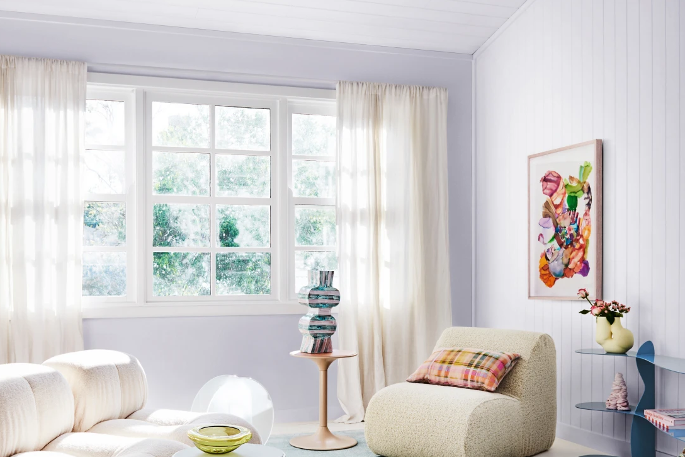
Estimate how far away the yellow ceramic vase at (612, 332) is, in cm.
360.9
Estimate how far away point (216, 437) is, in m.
2.28
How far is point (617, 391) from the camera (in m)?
3.65
